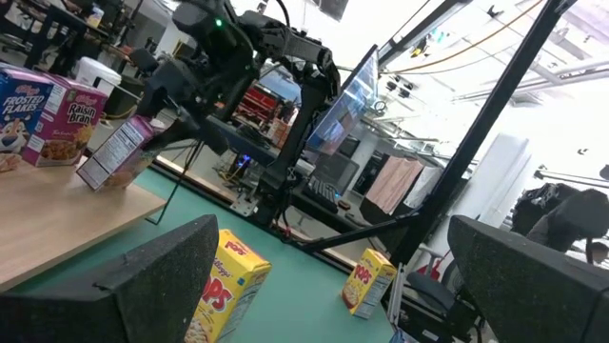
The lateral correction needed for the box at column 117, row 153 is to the left.
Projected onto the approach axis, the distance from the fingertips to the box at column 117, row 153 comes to 32 cm.
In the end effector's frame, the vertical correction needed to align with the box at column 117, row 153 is 6 cm down.
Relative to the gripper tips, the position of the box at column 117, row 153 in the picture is higher.
